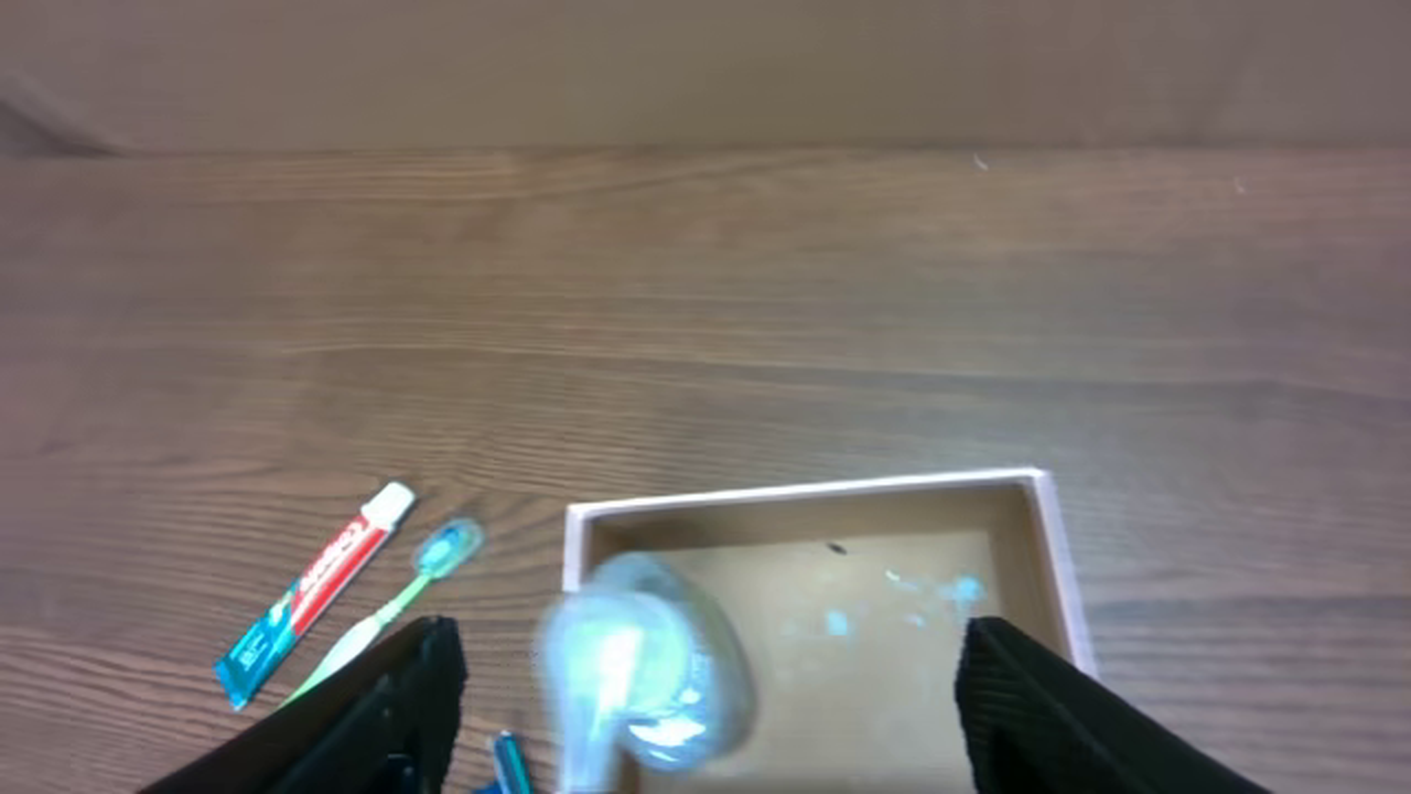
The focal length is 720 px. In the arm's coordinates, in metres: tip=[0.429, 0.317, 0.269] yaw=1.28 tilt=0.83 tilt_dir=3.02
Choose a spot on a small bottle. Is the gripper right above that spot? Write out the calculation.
Small bottle: pixel (640, 647)
Spot straight below the gripper: (802, 677)
Gap right in the image ≈ -0.044 m
Gap up in the image ≈ 0.008 m
Image right, in the arm's axes = (cos(yaw), sin(yaw)) = (cos(1.28), sin(1.28)) = (0.287, 0.958)
Image up, in the arm's axes = (-sin(yaw), cos(yaw)) = (-0.958, 0.287)
Move = gap right × image right + gap up × image up = -0.044 × (0.287, 0.958) + 0.008 × (-0.958, 0.287) = (-0.020, -0.040) m
Goal = tip + move = (0.429, 0.317) + (-0.020, -0.040) = (0.409, 0.277) m
Length of the move = √((-0.020)² + (-0.040)²) = 0.045 m
Lined up (within 0.02 m)? 0.045 ≥ 0.02, so no
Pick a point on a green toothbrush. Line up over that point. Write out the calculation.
Green toothbrush: pixel (453, 543)
Spot straight below the gripper: (802, 677)
Gap right in the image ≈ -0.186 m
Gap up in the image ≈ 0.067 m
Image right, in the arm's axes = (cos(yaw), sin(yaw)) = (cos(1.28), sin(1.28)) = (0.287, 0.958)
Image up, in the arm's axes = (-sin(yaw), cos(yaw)) = (-0.958, 0.287)
Move = gap right × image right + gap up × image up = -0.186 × (0.287, 0.958) + 0.067 × (-0.958, 0.287) = (-0.118, -0.159) m
Goal = tip + move = (0.429, 0.317) + (-0.118, -0.159) = (0.311, 0.158) m
Length of the move = √((-0.118)² + (-0.159)²) = 0.198 m
Lined up already (within 0.02 m)? 0.198 ≥ 0.02, so no
